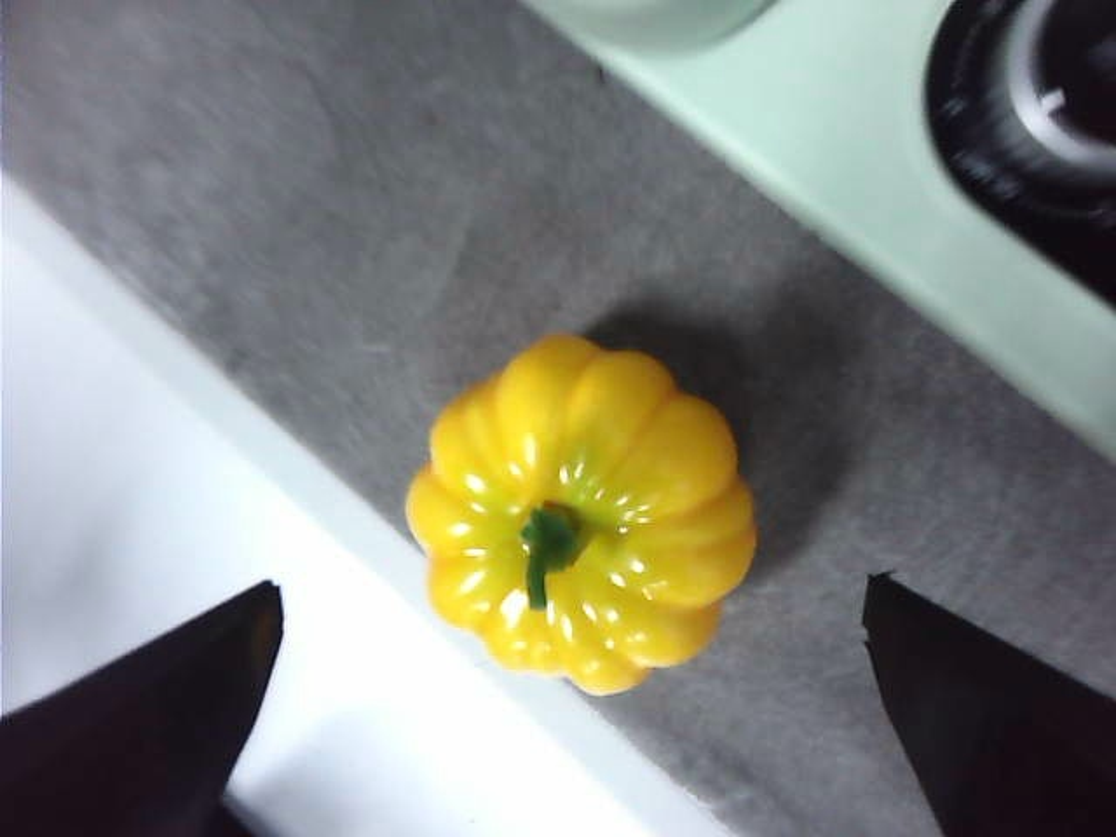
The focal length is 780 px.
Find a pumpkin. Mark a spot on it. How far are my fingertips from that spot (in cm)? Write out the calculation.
Where the fingertips would meet: at (578, 604), depth ≈ 12.3 cm
Pumpkin: at (579, 513), depth ≈ 17.0 cm
Ahead = object depth − fingertip depth = 17.0 − 12.3 = 4.7 cm
Right of the fingertips ≈ 0.1 cm
Down from the fingertips ≈ -0.9 cm
Total distance = √(ahead² + right² + down²) = √(4.7² + 0.1² + (-0.9)²) = 4.8 cm
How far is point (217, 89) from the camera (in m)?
0.239
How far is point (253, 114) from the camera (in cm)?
23.7
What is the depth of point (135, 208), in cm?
25.6
